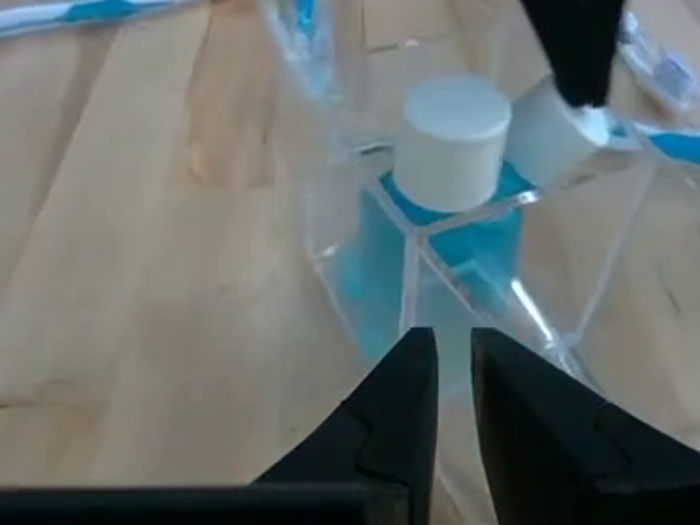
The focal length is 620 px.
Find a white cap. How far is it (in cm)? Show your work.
Position in the image: (454, 110)
Edge pixels: (438, 209), (464, 76)
Apparent span = √((464 − 438)² + (209 − 76)²) = 136 px
Actual span ≈ 2.8 cm
Depth = focal length × actual span / apparent span = 620 × 2.8 / 136 = 12.8 cm
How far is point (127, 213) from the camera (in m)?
0.23
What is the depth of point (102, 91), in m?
0.28
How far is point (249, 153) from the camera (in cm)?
25.9
